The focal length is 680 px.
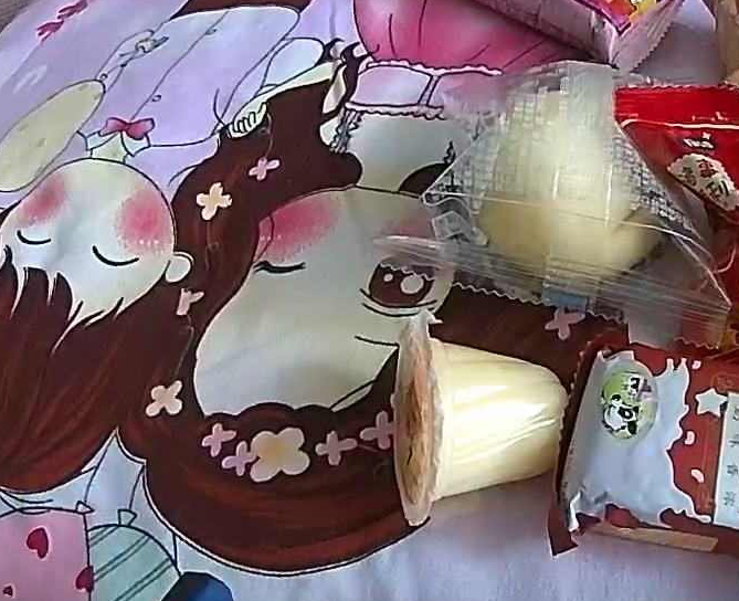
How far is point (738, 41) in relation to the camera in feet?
0.62

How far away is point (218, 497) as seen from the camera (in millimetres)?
180

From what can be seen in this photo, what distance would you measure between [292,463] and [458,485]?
2.10 inches

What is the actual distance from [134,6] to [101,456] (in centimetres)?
26.0

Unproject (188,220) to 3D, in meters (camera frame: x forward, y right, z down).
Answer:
(0.241, -0.067, -0.030)

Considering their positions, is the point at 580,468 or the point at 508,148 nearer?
the point at 580,468

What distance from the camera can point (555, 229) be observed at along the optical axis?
155 millimetres

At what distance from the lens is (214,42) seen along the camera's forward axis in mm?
288

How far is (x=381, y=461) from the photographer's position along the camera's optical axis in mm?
177

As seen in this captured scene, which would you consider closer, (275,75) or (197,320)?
(197,320)

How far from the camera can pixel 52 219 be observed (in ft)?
0.84

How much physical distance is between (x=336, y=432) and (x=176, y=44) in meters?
0.21

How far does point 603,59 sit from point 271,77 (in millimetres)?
130

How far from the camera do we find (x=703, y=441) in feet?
0.43

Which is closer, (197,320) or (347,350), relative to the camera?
(347,350)

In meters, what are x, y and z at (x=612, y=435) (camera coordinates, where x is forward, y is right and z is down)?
(0.138, 0.052, 0.029)

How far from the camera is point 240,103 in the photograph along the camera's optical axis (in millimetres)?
263

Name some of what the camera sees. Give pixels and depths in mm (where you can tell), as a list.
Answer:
- pudding cup [470, 422]: 144 mm
- clear-wrapped bun [574, 190]
- brown-and-white biscuit pack [718, 466]: 128 mm
